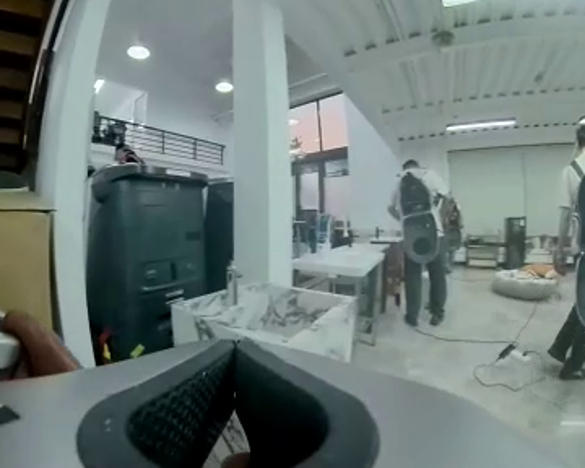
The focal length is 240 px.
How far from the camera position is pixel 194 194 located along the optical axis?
1168mm

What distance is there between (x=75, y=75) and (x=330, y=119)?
6.411 meters

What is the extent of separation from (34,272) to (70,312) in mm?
305

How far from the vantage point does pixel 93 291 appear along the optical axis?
0.915m

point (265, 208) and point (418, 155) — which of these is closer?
point (265, 208)

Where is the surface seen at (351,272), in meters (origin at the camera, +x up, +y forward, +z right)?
(-0.229, 1.499, 0.359)

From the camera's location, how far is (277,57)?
1.215 metres

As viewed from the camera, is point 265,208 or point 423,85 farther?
point 423,85

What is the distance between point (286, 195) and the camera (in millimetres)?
1294

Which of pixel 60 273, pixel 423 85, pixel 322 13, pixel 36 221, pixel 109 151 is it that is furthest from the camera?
pixel 109 151

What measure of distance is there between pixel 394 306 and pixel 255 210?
2.543m

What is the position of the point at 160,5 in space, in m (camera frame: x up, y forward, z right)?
(2.693, 1.901, -1.396)

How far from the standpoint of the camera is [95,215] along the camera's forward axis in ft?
2.914

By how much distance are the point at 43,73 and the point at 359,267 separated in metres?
2.743

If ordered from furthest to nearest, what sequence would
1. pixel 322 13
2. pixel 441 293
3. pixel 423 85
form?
pixel 423 85 > pixel 441 293 > pixel 322 13

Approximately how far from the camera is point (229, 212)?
1466 millimetres

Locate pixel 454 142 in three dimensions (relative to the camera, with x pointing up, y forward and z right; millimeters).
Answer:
(1893, 4882, 3575)

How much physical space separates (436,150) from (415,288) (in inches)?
159.12

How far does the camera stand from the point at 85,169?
62.6cm

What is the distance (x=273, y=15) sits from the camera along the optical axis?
1.201m

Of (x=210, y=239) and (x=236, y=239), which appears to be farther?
(x=210, y=239)

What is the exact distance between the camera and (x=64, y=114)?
1.754 feet

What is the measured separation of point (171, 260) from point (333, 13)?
8.011 ft
